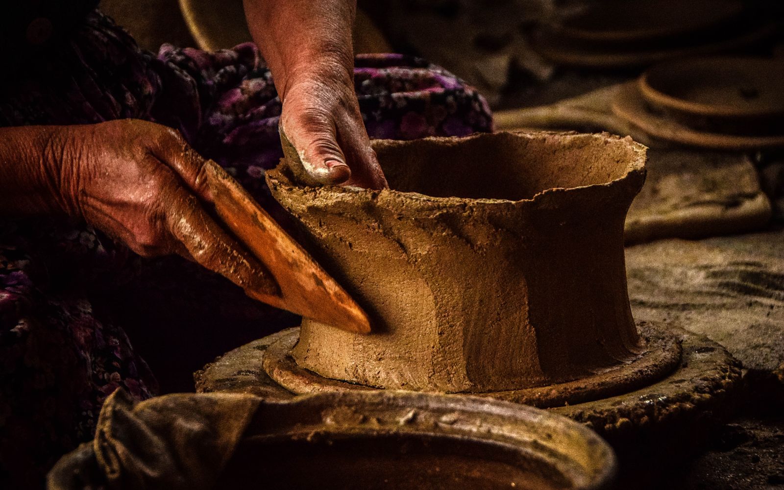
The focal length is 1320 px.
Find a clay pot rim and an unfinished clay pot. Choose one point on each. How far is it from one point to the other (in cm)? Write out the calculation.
Clay pot rim: pixel (461, 203), depth ≈ 80.4 cm
Unfinished clay pot: pixel (477, 261), depth ≈ 82.6 cm
Offset in the image plane ≈ 3.7 cm
Depth offset = 82.6 − 80.4 = 2.2 cm
Distance = √(offset in the image plane² + depth offset²) = √(3.7² + 2.2²) = 4.3 cm
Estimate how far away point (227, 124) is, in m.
1.142
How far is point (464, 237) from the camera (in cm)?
81.7
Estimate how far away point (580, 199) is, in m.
0.821
